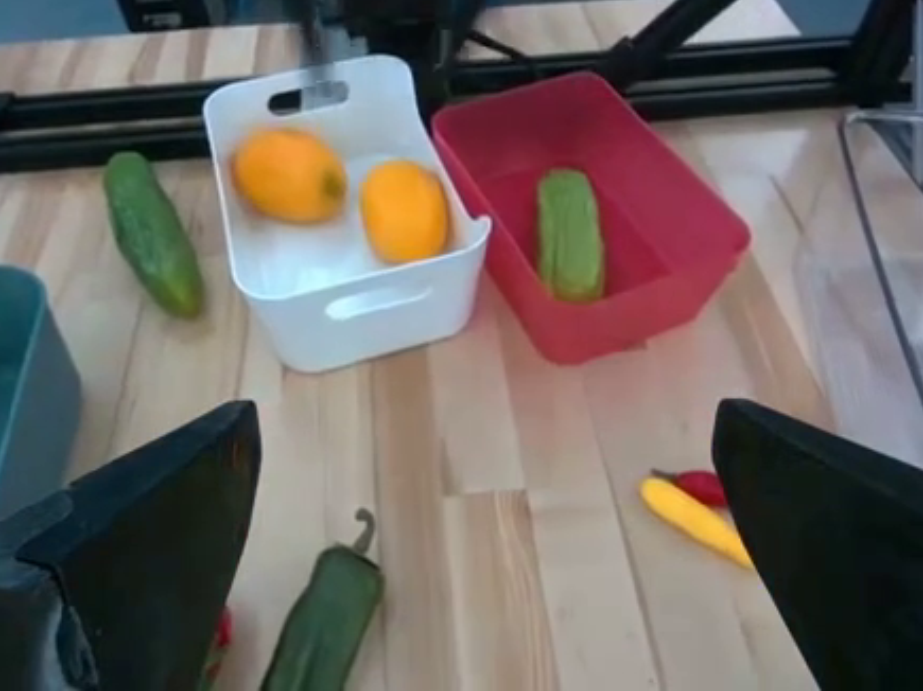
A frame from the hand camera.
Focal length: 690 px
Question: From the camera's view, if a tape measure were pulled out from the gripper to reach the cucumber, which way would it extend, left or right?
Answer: left

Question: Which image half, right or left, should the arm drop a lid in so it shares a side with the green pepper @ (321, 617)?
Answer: left

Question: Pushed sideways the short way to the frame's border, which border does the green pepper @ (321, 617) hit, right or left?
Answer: left

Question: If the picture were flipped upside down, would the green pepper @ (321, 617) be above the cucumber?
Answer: yes

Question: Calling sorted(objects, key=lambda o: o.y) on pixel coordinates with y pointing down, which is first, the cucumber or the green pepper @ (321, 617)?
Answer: the cucumber

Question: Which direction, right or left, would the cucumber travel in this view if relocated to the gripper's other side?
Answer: right

